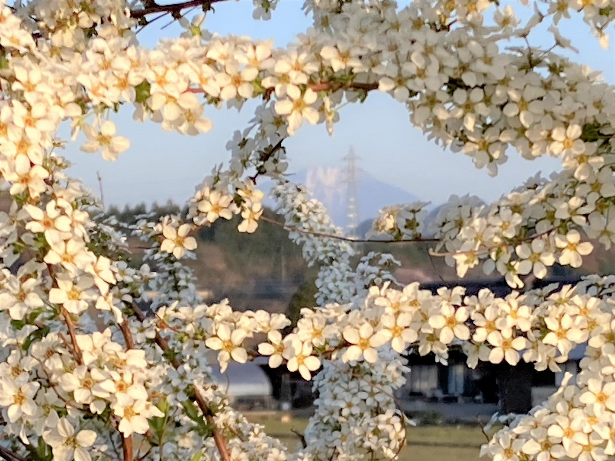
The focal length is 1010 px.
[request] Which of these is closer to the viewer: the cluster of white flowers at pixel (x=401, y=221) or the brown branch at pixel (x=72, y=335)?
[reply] In the depth comparison of the cluster of white flowers at pixel (x=401, y=221) and the brown branch at pixel (x=72, y=335), the closer one is the brown branch.
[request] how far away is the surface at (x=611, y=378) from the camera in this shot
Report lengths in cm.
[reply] The surface at (x=611, y=378) lies at roughly 38.9 cm from the camera.
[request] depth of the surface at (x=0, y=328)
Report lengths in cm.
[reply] Along the camera's viewing axis, the surface at (x=0, y=328) is 37.8 cm out.
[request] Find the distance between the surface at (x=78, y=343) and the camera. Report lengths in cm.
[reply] Seen from the camera, the surface at (x=78, y=343) lies at a depth of 37.5 cm.
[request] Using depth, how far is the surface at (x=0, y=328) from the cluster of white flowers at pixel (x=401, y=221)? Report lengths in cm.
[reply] Taking depth into account, the surface at (x=0, y=328) and the cluster of white flowers at pixel (x=401, y=221) are 18.2 cm apart.
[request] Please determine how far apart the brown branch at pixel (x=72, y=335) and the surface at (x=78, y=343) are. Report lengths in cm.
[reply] From the brown branch at pixel (x=72, y=335) to the surface at (x=78, y=343) it is 0.4 cm.
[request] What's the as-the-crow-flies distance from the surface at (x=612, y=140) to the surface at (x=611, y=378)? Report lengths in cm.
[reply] The distance from the surface at (x=612, y=140) to the surface at (x=611, y=378) is 9.2 cm.
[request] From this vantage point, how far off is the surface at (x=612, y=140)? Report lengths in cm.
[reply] Seen from the camera, the surface at (x=612, y=140) lies at a depth of 38.5 cm.
